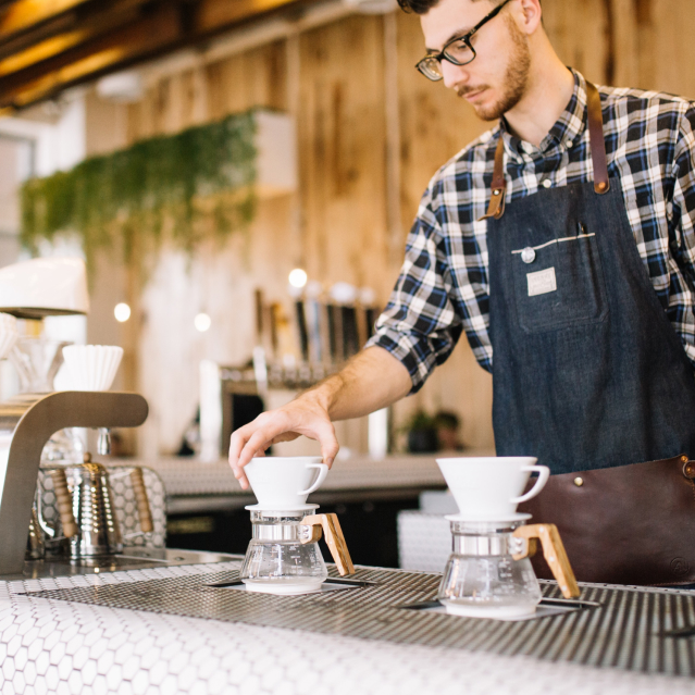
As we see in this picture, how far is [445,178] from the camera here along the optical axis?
1.78 metres

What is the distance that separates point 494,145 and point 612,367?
50 centimetres

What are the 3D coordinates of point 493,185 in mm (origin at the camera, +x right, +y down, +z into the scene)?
(258, -287, 1695)

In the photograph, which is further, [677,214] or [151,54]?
[151,54]

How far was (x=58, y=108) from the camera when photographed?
7493mm

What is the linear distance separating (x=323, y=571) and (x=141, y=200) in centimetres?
564

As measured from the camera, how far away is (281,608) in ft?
2.97

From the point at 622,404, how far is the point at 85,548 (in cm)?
85

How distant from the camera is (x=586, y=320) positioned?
154 centimetres

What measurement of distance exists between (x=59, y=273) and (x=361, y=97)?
176 inches

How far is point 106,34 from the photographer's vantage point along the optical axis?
16.0 feet

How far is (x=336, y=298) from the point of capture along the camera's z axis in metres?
4.78

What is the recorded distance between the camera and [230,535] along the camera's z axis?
9.89 ft

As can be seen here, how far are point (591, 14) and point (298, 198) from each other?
2.19 metres

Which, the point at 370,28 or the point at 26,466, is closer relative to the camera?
the point at 26,466

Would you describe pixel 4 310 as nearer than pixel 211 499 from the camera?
Yes

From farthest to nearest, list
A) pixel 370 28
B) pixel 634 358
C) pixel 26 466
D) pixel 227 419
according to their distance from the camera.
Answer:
pixel 370 28, pixel 227 419, pixel 634 358, pixel 26 466

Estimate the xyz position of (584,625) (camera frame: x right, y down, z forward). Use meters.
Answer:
(0.20, 0.23, 0.79)

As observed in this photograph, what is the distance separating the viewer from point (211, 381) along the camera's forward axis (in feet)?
13.7

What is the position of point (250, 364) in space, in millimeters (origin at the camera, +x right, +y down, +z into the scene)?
(-398, 71, 3970)

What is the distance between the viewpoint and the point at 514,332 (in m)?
1.62

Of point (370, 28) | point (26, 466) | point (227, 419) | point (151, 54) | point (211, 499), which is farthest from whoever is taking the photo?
point (370, 28)

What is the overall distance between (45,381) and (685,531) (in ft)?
3.36
